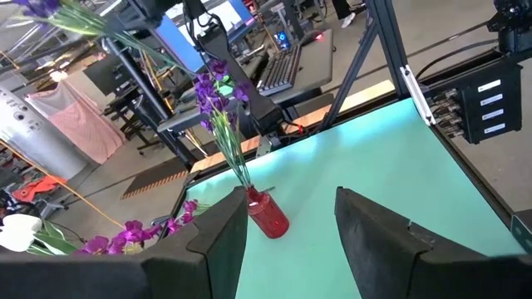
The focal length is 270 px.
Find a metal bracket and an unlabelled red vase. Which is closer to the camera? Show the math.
Metal bracket: at (420, 100), depth ≈ 60.4 cm
Unlabelled red vase: at (264, 212), depth ≈ 52.9 cm
Comparison: 52.9 < 60.4
Closer to the camera: unlabelled red vase
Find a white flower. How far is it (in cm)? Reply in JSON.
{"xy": [22, 224], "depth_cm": 39.7}
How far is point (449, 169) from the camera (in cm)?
48.0
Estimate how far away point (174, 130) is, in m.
1.201
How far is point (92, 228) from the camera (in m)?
3.246
